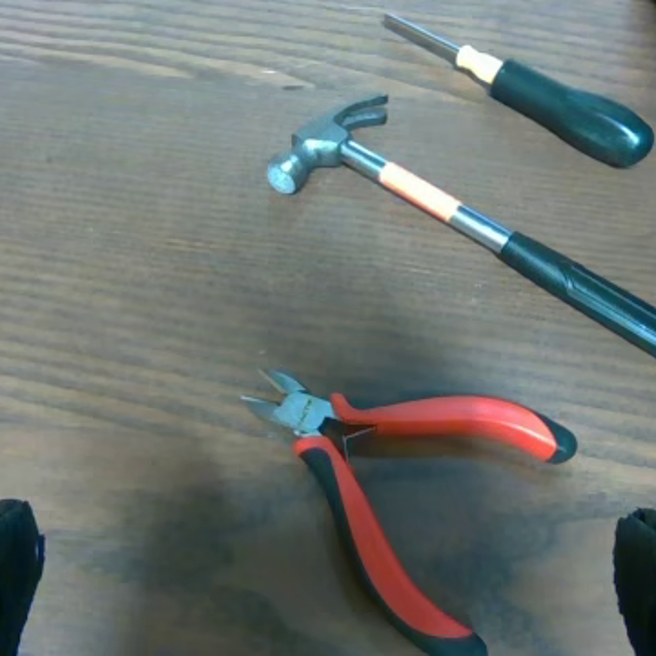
(1) If this photo were mirrored by mistake, on which side of the screwdriver at (x=594, y=124) would the red pliers at (x=323, y=420) appear, left or right?
Solution: right
(2) Splitting the image with a vertical line between the screwdriver at (x=594, y=124) and the red pliers at (x=323, y=420), is the red pliers at (x=323, y=420) in the left or right part?
Solution: left
